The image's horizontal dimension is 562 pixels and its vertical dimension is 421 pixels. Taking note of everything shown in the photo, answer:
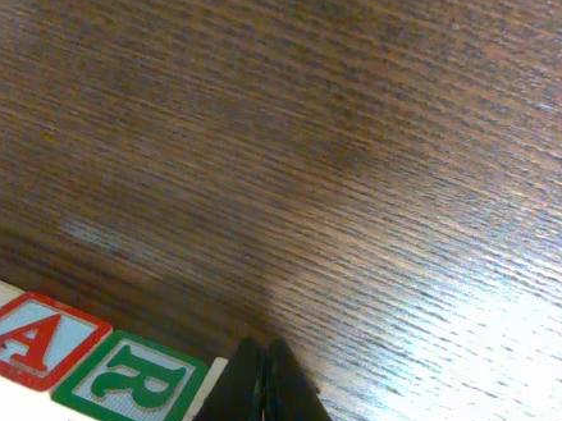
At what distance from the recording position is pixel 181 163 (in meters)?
0.101

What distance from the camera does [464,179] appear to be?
9.0cm

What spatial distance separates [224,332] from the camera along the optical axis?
0.113m

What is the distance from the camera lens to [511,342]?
9.9 centimetres

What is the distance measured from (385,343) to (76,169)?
0.301ft

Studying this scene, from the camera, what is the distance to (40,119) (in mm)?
105

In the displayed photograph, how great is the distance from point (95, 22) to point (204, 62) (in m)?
0.029

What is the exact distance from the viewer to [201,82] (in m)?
0.095

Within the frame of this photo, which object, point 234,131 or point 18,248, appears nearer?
point 234,131

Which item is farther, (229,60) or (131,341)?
(131,341)

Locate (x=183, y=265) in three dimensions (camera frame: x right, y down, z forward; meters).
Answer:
(-0.026, 0.015, 0.110)

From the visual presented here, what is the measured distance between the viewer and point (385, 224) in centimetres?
9.6

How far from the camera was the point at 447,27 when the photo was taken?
0.271ft

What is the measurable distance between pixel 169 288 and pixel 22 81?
0.218ft

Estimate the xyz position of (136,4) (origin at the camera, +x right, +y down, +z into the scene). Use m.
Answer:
(-0.033, -0.047, 0.092)

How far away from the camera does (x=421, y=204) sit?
9.3 centimetres

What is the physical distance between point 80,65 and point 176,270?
0.188ft

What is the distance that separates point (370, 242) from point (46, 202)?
8.8 centimetres

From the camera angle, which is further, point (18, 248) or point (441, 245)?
point (18, 248)

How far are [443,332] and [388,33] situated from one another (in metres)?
0.069

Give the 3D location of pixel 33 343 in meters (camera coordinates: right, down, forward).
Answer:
(-0.062, 0.034, 0.102)
